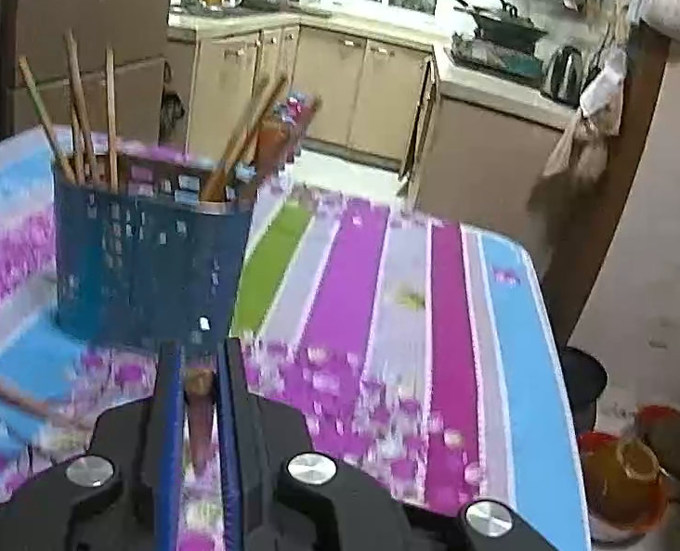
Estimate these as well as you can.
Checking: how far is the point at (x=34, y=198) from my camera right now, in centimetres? About 61.2 centimetres from the camera.
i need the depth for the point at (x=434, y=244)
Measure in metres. Maybe 0.744 metres.
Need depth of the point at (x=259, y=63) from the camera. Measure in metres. 2.464 metres or so.
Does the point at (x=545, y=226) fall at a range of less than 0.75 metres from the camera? No
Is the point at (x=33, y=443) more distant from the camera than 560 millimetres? No
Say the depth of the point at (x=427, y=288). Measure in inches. That's 25.1 inches.
